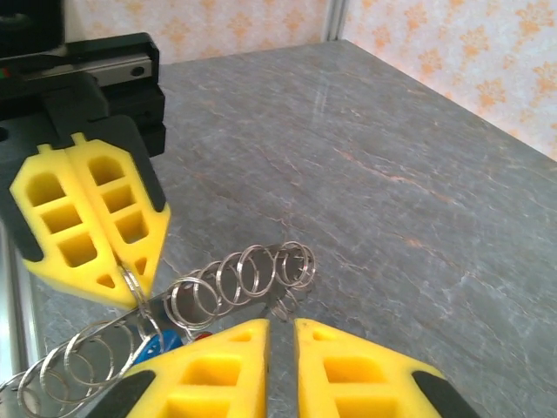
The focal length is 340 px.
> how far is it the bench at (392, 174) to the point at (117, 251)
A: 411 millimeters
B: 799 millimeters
A
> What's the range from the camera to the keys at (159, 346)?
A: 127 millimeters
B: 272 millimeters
A
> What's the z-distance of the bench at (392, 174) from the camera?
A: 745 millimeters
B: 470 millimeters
B
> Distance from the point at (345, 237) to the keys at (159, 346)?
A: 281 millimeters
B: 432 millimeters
A
